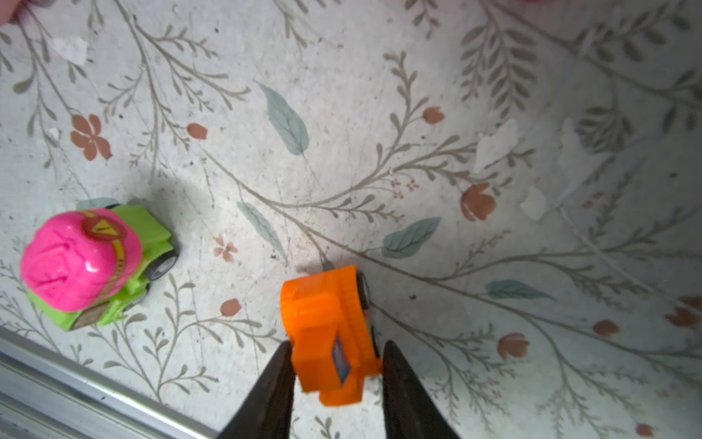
How far away from the viewer does the orange vehicle near [325, 302] sit, in inches? Return JSON. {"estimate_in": 3.0}
How far away from the viewer does the pink-topped green car near [96, 253] sit, in inches? Return JSON. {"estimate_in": 3.0}
to point at the pink-topped green car near [96, 253] how must the gripper move in left right and up down
(in inches) Return JSON. Positive means right and up. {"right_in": -2.9, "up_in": 1.7}
